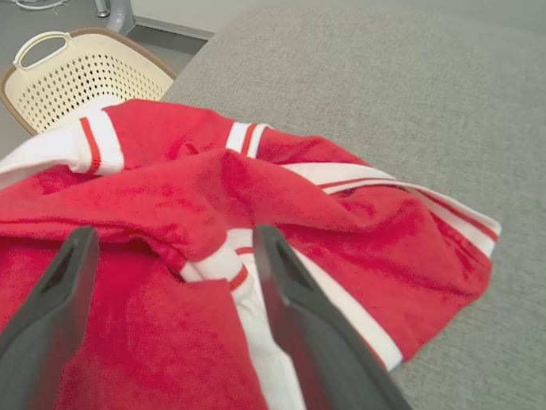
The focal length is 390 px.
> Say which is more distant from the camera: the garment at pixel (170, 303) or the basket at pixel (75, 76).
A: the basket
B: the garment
A
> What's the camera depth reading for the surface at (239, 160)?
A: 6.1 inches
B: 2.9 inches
A
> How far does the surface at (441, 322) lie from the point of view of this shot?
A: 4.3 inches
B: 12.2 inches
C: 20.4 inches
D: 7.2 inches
D
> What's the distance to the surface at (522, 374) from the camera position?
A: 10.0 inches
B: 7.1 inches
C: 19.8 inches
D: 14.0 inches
B
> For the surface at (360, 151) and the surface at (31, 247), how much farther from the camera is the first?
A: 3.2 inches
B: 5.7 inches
B
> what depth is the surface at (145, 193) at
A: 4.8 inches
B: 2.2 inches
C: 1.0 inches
A
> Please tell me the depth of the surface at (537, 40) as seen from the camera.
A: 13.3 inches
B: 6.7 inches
A
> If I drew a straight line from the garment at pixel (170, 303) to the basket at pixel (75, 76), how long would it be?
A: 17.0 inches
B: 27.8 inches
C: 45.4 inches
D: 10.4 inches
B
